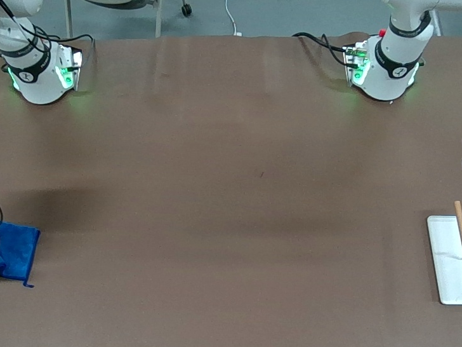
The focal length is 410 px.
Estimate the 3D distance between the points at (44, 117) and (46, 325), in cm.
64.7
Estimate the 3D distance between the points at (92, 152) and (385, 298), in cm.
92.2
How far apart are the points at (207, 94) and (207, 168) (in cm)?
25.4
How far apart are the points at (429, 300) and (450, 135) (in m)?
0.517
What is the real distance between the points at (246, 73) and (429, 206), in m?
0.679
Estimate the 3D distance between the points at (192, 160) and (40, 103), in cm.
52.3
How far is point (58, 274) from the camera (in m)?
1.115
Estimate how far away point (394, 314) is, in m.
1.054
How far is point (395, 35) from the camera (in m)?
1.092
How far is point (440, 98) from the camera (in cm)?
128.3
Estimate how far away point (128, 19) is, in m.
2.515
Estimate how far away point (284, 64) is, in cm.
134.5
